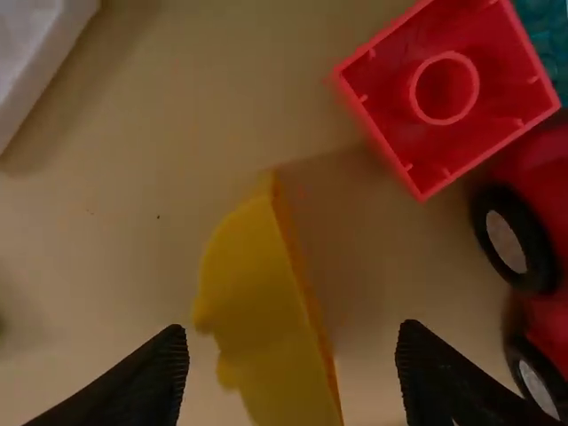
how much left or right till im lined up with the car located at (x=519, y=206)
It comes to 2.0 in to the right.
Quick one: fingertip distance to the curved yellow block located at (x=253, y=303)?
My estimate: 1.4 in.
